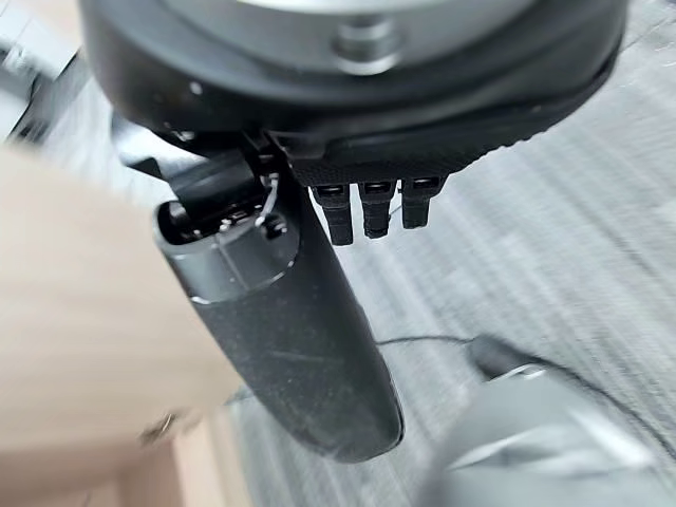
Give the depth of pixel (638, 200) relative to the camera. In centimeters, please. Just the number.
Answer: 49.9
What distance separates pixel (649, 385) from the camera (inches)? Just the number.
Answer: 17.4
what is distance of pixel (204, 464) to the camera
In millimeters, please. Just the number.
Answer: 644
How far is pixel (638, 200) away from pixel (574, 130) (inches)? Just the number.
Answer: 6.3
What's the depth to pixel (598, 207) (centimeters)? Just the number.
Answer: 52.1
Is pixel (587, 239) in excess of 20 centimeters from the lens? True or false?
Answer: true
